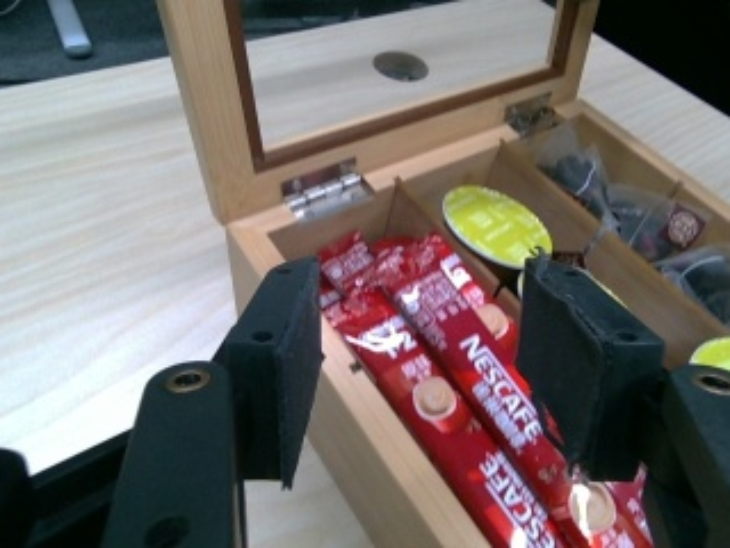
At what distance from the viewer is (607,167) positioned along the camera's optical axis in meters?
0.284

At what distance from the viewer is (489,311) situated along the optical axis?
19.0 centimetres

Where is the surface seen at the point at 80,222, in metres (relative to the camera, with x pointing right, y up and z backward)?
(-0.162, 0.029, -0.287)

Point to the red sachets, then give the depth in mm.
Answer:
(445, 377), 171 mm

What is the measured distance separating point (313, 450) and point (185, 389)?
0.169m

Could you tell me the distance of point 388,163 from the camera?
0.770 feet

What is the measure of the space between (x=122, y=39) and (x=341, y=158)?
1.706 meters

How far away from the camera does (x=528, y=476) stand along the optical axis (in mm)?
153

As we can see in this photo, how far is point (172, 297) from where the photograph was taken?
264mm

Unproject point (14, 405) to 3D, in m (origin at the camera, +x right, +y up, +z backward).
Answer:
(-0.153, -0.058, -0.221)

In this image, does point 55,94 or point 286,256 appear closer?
point 286,256

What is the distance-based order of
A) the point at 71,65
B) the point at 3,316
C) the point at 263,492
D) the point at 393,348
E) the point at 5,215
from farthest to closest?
the point at 71,65 → the point at 5,215 → the point at 3,316 → the point at 263,492 → the point at 393,348

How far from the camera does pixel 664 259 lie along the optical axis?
24.9cm

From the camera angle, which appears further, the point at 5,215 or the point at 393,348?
the point at 5,215

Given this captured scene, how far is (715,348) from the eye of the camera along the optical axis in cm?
18.2

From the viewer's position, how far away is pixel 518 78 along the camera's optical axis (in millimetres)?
264

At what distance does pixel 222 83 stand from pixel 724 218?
0.244m

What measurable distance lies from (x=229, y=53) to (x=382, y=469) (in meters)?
0.147
